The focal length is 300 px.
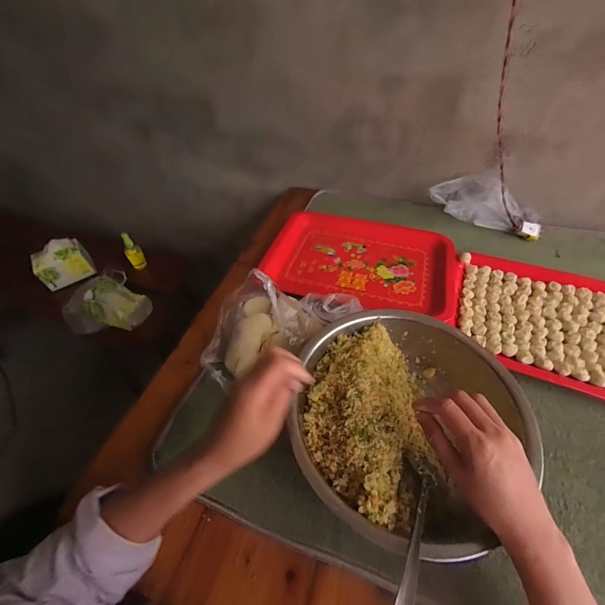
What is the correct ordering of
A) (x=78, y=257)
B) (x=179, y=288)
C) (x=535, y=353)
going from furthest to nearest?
(x=179, y=288) → (x=78, y=257) → (x=535, y=353)

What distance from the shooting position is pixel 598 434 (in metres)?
0.395

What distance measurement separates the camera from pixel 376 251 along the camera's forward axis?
65.8 cm

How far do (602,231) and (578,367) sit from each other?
45.4 centimetres

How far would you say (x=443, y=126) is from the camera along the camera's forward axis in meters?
0.667

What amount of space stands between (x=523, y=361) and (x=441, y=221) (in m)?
0.407

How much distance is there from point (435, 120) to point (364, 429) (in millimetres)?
685

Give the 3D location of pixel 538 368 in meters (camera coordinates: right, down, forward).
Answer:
(0.362, 0.101, 0.454)

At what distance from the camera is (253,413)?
0.273 m

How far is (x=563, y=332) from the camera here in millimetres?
488

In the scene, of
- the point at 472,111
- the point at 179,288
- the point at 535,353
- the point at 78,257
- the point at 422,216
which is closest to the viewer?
the point at 535,353

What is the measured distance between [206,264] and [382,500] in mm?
923

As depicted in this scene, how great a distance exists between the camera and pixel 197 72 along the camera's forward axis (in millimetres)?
726

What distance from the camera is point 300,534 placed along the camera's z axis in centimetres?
33.6

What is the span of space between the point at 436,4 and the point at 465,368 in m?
0.652

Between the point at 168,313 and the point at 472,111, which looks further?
the point at 168,313

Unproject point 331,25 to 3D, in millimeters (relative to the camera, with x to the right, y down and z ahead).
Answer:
(59, -567, 607)

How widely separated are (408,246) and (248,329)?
1.338 feet

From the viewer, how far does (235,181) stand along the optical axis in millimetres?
932

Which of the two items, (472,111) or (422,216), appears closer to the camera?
(472,111)

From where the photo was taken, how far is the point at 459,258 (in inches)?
23.99

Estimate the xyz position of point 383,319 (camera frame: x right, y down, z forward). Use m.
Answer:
(0.123, 0.026, 0.450)

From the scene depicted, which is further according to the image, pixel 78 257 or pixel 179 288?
pixel 179 288
